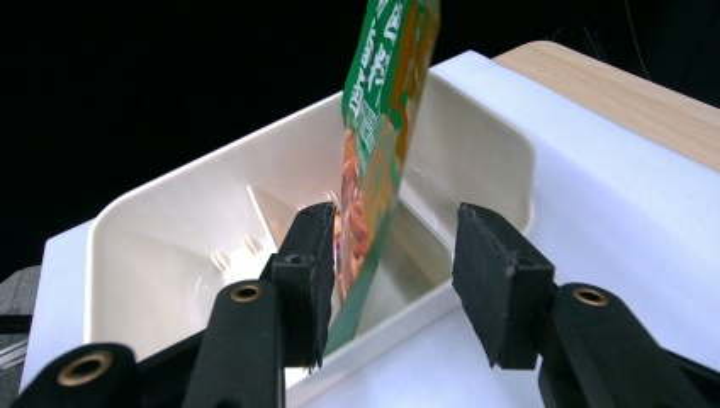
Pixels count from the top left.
Query: Out of pixel (646,50) and the tray located at (153,247), which is closer in?
Result: The tray located at (153,247) is in front.
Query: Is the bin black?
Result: No, it's off-white.
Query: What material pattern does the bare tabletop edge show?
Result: Woodgrain
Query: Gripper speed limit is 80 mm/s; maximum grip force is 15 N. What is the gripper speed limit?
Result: 80 mm/s
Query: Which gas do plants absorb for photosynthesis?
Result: Carbon dioxide
Query: Work out how far pixel (48,323) is from the tray located at (153,247). Give it in inches.
Result: 5.5 inches
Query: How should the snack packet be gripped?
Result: Gently, to avoid crushing its contents.
